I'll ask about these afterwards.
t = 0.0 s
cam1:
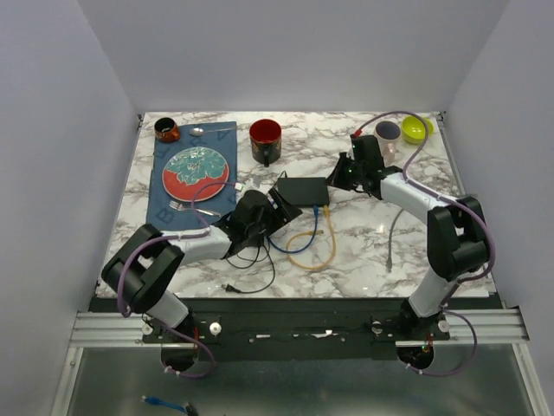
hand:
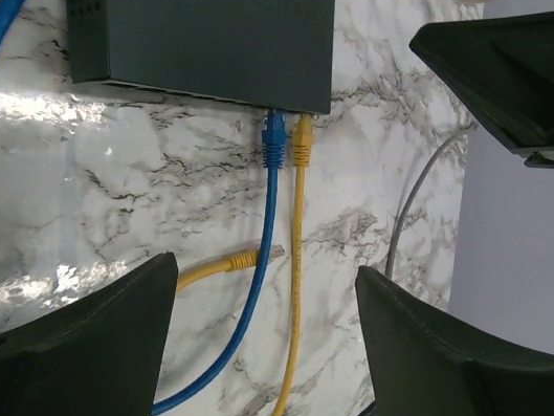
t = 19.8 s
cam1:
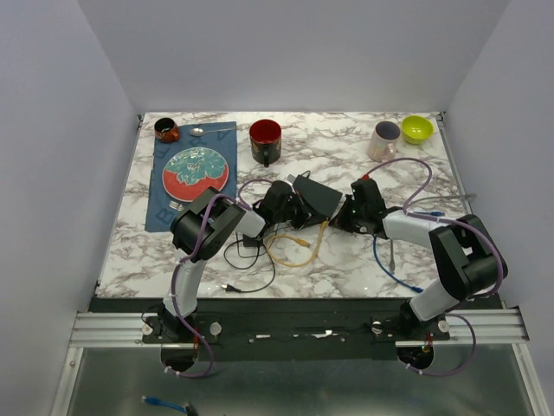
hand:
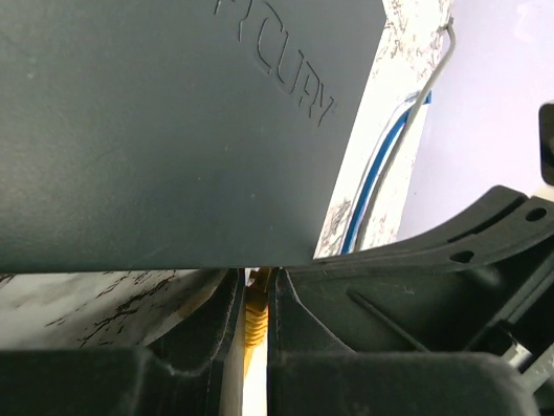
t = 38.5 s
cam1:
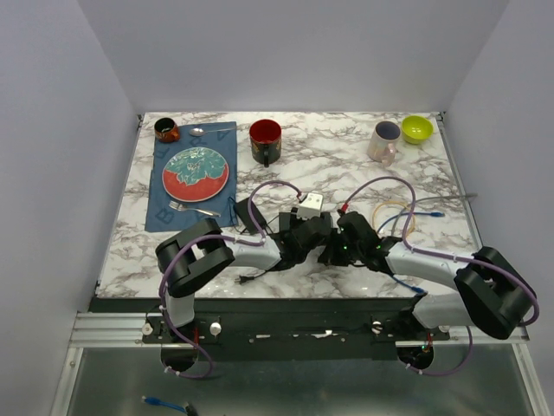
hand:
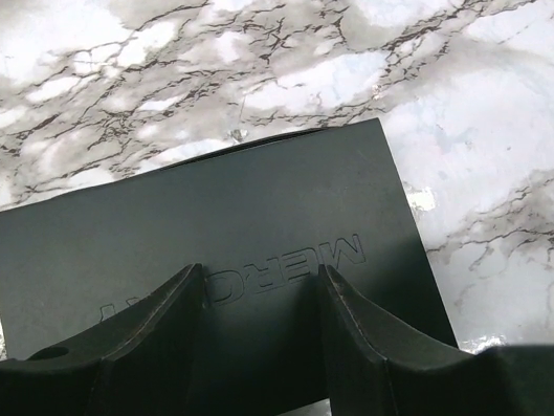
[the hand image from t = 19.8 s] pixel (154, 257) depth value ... 7 cm
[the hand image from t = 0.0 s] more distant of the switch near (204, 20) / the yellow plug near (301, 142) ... The yellow plug
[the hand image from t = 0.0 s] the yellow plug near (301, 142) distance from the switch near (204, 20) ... 11 cm
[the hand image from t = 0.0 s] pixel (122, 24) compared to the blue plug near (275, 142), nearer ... Pixel (122, 24)
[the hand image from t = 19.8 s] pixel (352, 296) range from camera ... 16 cm
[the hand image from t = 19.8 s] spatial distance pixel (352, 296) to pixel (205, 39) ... 12 cm
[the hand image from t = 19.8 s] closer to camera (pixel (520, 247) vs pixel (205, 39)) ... Pixel (205, 39)
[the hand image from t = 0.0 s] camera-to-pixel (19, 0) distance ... 14 cm
